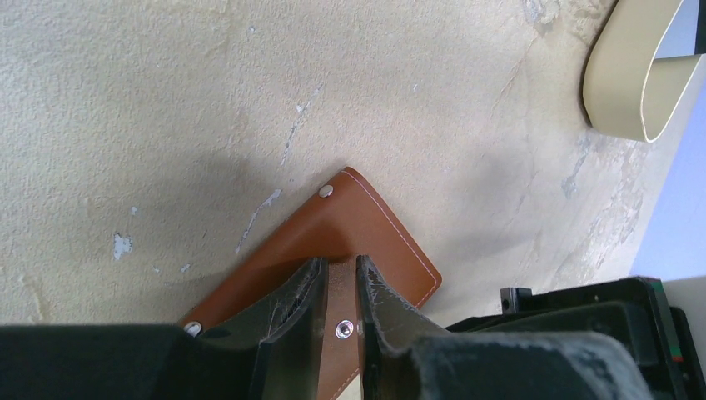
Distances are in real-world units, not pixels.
What distance is there between the spot at x=203, y=43 and the spot at x=12, y=240? No need to be exact. -> 8 centimeters
Along the camera's viewing axis, how much farther is the spot at x=618, y=327 than the spot at x=12, y=240? No need to be exact. -> 3 centimeters
How far does the spot at x=108, y=197 lie from the point of view of this shot? No need to be exact. -> 11 centimeters
Give the depth of the spot at x=420, y=44 relative to the camera. No need to be exact. -> 17 centimeters
